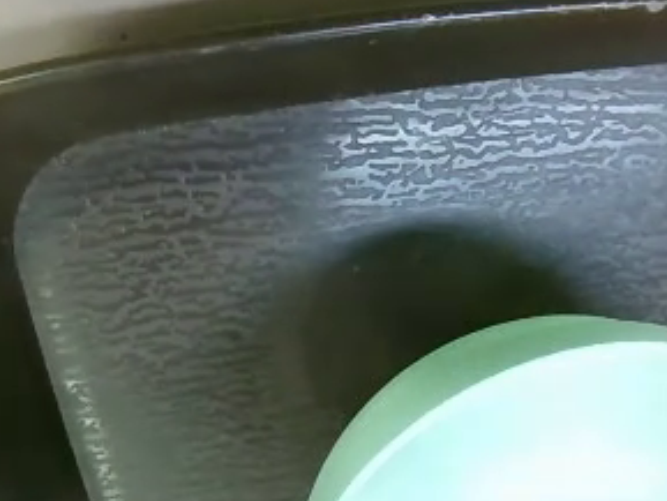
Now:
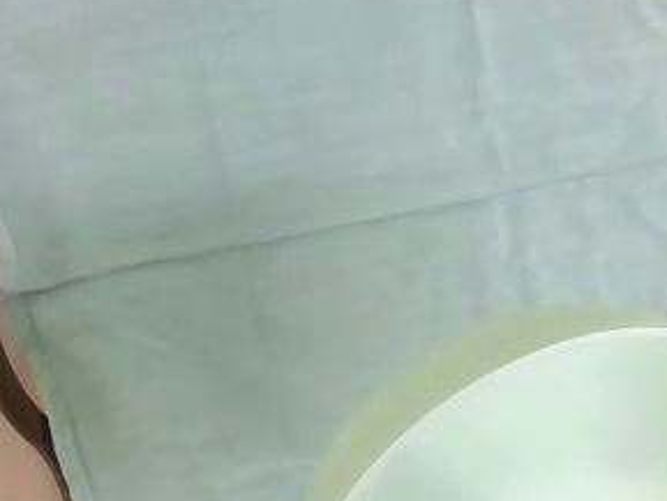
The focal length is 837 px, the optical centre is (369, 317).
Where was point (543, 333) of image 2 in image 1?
moved
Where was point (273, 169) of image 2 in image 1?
hidden
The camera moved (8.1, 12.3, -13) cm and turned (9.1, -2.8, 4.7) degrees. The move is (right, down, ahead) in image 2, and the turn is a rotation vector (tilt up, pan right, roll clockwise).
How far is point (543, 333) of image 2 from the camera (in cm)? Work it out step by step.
Match in image 1: it moved, so can't triangulate
Depth by eye ≈ 12.8 cm
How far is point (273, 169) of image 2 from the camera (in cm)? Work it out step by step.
Match in image 1: hidden, so can't triangulate
Depth by eye ≈ 32.0 cm
